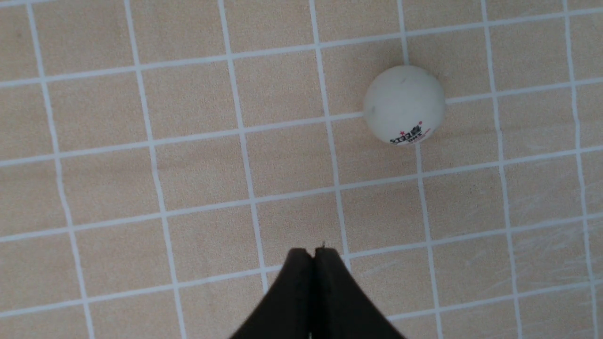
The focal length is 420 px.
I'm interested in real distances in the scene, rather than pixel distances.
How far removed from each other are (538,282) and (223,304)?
184mm

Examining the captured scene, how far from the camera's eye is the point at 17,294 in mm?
223

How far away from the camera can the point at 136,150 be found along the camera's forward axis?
22.4 centimetres

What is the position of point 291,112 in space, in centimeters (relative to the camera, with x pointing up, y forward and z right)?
(3.4, 23.1, -0.6)

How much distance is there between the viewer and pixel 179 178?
0.23m

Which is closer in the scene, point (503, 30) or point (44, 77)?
point (44, 77)

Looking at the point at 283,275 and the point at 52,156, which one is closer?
the point at 283,275

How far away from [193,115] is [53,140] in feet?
0.24

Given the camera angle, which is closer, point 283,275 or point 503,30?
point 283,275

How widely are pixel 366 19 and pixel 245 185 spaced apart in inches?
4.40

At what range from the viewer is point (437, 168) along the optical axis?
241 mm

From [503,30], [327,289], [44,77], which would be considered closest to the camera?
[327,289]

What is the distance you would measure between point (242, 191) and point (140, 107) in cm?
6.9

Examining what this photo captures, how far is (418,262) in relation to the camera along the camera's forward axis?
9.60 inches

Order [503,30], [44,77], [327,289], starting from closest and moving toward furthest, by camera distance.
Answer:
1. [327,289]
2. [44,77]
3. [503,30]

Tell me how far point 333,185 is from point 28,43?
17.3 centimetres

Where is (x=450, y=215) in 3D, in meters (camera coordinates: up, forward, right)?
(-0.023, 0.244, 0.084)

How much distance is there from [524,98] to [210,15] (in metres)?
0.18

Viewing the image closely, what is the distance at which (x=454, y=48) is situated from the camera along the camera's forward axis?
23.8 cm

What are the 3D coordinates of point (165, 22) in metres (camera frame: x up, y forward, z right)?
(0.079, 0.222, -0.071)

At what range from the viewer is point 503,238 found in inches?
9.76

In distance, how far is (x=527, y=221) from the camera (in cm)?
24.9

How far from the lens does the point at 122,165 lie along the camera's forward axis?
0.22 m
